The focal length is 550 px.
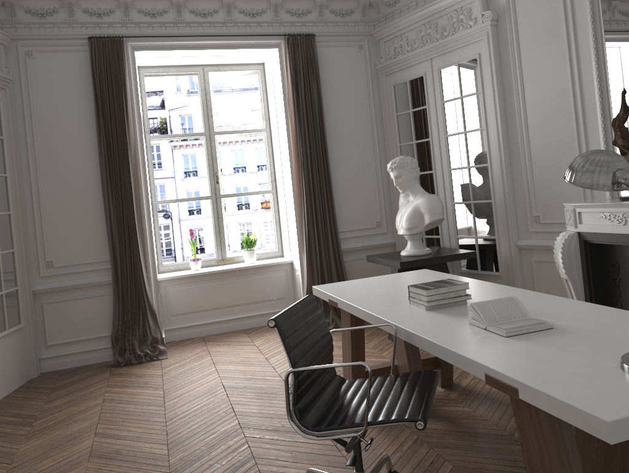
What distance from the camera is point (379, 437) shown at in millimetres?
3167

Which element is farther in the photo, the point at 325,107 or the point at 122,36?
the point at 325,107

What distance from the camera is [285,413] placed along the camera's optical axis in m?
3.64

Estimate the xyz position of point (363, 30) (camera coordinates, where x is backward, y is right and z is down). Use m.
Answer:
(-5.99, 0.55, -2.31)

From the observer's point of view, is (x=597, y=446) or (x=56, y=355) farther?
(x=56, y=355)

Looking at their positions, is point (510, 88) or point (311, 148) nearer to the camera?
point (510, 88)

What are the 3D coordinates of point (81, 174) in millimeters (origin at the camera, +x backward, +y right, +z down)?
(-5248, -2251, -604)

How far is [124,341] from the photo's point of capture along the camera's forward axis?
529 centimetres

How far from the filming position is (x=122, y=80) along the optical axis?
17.1 ft

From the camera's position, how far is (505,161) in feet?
15.6

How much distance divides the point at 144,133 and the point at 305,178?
1.91 meters

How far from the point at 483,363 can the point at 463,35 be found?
12.7 ft

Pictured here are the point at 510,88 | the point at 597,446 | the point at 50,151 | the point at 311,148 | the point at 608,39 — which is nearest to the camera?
the point at 597,446

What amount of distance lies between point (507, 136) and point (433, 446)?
2.88 meters

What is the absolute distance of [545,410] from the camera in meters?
1.64

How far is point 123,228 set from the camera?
17.4 ft

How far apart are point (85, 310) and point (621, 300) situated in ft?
15.0

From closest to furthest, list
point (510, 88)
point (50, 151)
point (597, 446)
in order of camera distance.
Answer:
point (597, 446)
point (510, 88)
point (50, 151)

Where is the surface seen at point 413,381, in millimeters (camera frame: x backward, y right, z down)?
(-2390, 425, 614)

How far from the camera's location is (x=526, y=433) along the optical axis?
6.17 feet

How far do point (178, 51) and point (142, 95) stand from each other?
2.67 ft

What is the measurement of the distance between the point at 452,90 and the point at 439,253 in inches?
62.5

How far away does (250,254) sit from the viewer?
6.17 meters
